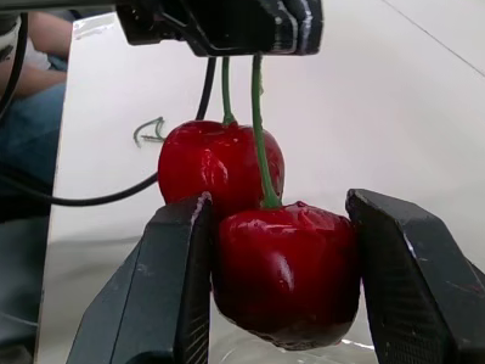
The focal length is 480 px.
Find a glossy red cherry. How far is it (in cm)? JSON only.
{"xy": [285, 276], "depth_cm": 8.1}
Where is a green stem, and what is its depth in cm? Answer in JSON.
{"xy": [271, 200], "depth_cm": 10.1}
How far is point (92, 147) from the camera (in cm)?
41.4
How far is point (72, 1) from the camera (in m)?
0.133
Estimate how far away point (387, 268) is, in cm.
7.8
